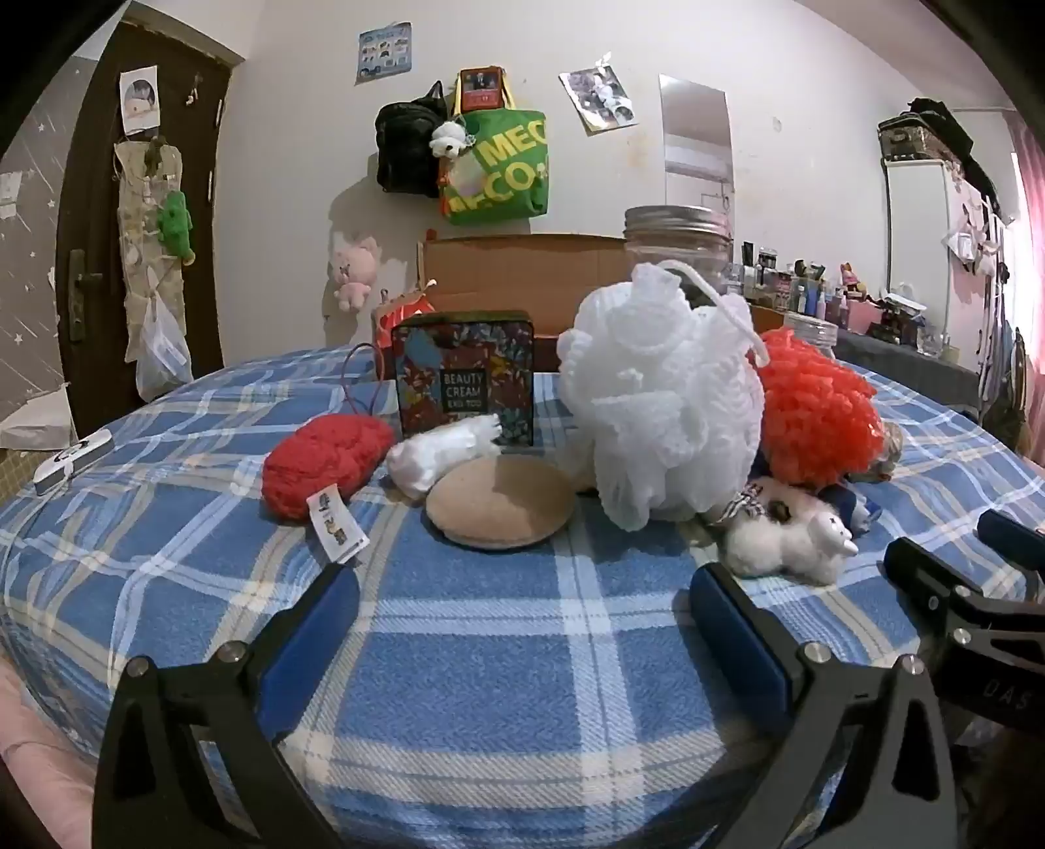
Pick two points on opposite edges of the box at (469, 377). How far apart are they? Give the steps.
Physical size ≈ 6.7 cm
Opposite edges: (395, 377), (532, 378)
Apparent size = √((532 - 395)² + (378 - 377)²) = 137 px
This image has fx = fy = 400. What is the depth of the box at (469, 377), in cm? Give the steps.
Depth = focal length × physical size / apparent size = 400 × 6.7 / 137 = 19.6 cm
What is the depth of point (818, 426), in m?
0.122
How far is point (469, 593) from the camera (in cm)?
11.2
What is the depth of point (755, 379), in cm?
11.4
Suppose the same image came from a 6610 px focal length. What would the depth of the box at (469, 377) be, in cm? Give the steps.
Depth = focal length × physical size / apparent size = 6610 × 6.7 / 137 = 323.3 cm
